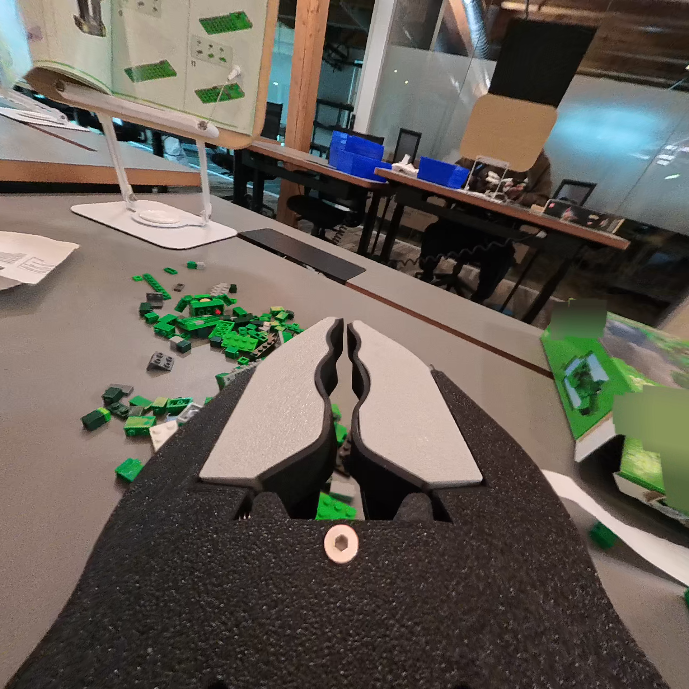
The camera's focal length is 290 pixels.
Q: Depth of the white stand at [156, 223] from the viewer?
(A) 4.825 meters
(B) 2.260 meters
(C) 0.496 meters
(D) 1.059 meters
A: (C) 0.496 meters
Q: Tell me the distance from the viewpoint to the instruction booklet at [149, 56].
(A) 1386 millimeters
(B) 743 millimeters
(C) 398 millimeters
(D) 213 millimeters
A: (C) 398 millimeters
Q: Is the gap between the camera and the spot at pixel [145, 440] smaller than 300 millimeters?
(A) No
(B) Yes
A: (B) Yes
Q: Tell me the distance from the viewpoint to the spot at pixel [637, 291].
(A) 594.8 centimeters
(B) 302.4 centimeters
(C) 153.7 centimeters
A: (B) 302.4 centimeters
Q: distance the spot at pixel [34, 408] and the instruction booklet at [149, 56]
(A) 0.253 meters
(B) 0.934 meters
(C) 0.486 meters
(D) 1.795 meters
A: (C) 0.486 meters
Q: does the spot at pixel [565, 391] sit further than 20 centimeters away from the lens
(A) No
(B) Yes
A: (B) Yes
